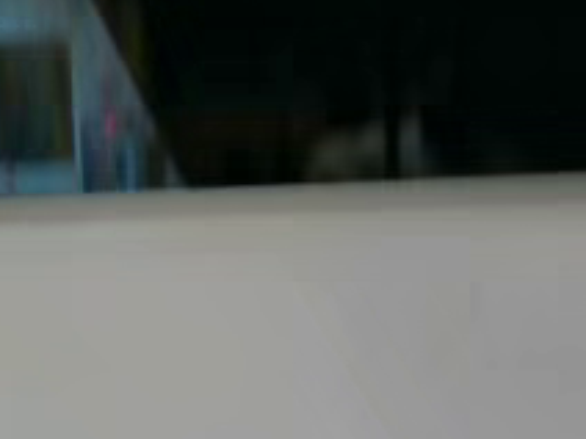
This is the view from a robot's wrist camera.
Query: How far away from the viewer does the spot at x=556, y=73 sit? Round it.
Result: about 25 inches
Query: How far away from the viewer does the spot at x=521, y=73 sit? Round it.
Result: about 25 inches
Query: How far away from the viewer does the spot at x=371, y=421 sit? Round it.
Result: about 25 inches
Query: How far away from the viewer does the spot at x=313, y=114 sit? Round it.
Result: about 25 inches
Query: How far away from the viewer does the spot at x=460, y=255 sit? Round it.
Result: about 25 inches
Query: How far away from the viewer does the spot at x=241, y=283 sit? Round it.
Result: about 25 inches
